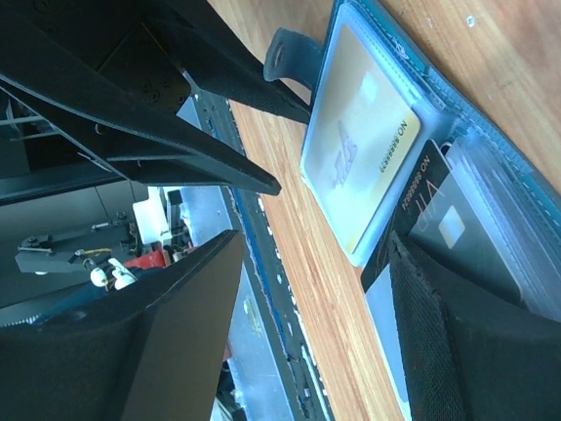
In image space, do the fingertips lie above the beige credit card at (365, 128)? No
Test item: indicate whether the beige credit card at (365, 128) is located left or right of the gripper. Right
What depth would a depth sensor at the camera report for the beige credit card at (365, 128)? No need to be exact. 6 inches
